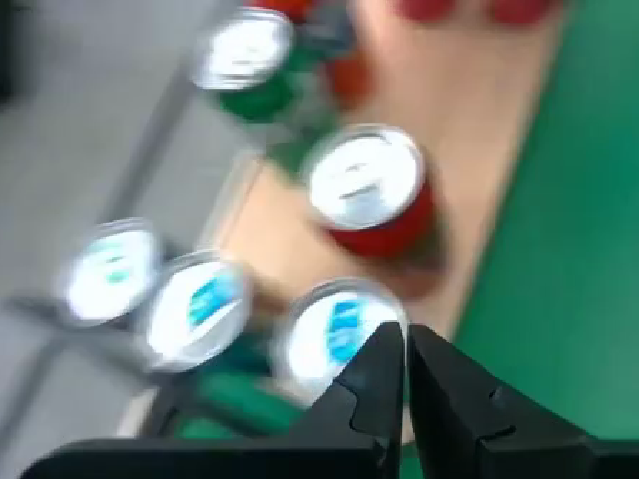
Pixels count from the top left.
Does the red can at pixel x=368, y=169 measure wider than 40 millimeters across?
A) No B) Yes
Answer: B)
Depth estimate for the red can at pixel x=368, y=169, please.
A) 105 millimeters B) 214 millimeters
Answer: B)
